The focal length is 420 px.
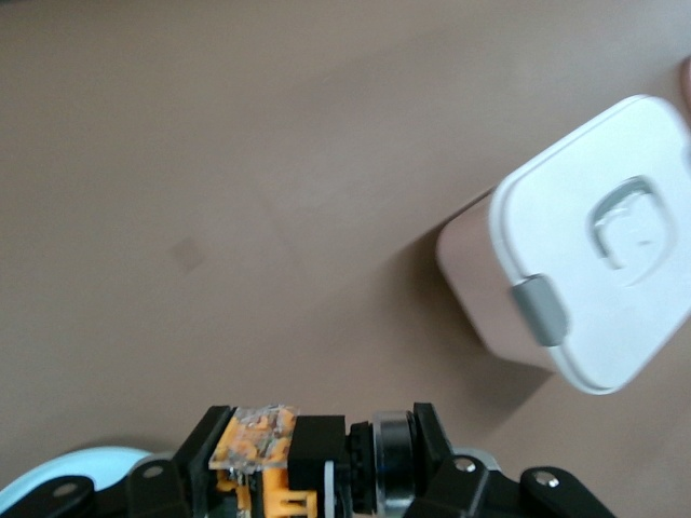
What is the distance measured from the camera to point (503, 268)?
14.76 inches

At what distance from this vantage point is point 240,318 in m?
0.43

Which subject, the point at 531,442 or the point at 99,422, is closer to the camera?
the point at 99,422

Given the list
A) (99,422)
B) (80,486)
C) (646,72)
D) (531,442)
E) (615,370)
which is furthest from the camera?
(646,72)

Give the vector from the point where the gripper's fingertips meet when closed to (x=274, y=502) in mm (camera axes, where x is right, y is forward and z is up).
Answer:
(-12, -40, -9)

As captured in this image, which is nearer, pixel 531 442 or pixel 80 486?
pixel 80 486

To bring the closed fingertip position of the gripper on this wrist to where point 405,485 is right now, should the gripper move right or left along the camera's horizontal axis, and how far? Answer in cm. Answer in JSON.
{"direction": "right", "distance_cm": 2.8}

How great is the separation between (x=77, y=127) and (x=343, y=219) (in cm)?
28.1

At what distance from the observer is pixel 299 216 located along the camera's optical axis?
46.6 cm

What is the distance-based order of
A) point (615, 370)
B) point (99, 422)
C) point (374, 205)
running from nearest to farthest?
point (99, 422), point (615, 370), point (374, 205)

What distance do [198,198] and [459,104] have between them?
370mm

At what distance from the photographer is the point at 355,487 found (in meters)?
0.13

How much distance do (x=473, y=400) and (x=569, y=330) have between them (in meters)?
0.18

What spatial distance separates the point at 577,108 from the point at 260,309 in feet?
1.92

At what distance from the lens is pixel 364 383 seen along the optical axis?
0.47 m

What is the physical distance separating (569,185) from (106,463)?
501 mm

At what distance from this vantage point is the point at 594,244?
16.08 inches

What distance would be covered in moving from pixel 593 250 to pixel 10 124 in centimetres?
56.0

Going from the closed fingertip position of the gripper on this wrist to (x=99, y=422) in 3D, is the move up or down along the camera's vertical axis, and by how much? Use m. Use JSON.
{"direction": "down", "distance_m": 0.080}

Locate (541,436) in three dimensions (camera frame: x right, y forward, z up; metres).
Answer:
(0.253, 0.545, -0.227)

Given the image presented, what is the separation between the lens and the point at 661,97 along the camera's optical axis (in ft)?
2.43

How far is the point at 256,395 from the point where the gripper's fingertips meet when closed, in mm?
282

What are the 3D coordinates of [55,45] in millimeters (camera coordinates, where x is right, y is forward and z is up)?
(-283, 400, 210)

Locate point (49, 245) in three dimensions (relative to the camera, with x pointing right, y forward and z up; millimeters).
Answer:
(-272, 375, 17)

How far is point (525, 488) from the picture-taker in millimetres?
101

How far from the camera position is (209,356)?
412 millimetres

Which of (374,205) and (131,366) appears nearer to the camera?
(131,366)
